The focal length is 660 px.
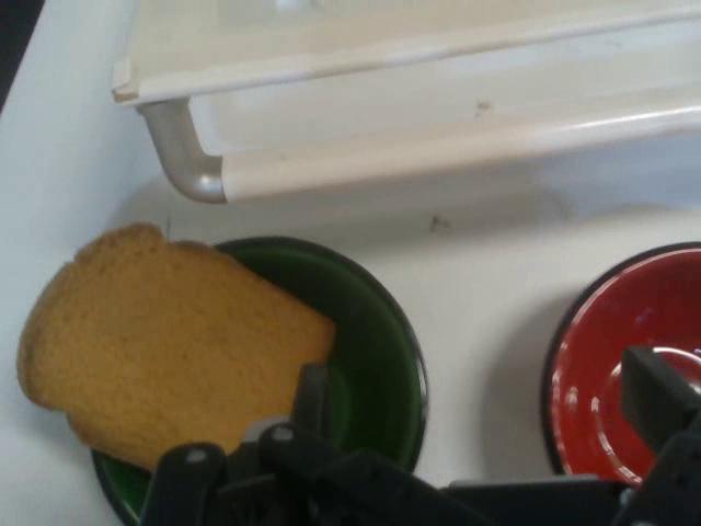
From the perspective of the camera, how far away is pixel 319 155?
26.5cm

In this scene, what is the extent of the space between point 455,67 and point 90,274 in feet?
0.83

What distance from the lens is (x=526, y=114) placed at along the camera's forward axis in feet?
0.89

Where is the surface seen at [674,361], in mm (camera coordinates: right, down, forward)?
(172, 53, 357)

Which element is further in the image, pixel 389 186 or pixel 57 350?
pixel 389 186

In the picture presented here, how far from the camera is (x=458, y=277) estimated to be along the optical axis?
1.238 ft

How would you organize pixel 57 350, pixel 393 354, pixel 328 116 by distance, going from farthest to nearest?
1. pixel 328 116
2. pixel 393 354
3. pixel 57 350

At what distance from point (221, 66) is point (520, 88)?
22.6 cm

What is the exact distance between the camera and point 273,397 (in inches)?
12.94

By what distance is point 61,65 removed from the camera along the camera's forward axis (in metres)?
0.41

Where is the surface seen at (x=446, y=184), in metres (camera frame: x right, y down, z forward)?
(0.056, -0.046, 0.391)

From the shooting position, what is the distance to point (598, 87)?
406mm

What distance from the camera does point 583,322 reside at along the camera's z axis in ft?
1.03

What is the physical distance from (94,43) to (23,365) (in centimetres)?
22.9

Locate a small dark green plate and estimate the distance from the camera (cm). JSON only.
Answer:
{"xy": [379, 362], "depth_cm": 32.5}

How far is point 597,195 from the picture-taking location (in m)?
0.39

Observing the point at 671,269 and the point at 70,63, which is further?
the point at 70,63

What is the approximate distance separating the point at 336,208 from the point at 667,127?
183 millimetres

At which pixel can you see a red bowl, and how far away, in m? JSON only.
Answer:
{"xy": [613, 351], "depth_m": 0.347}
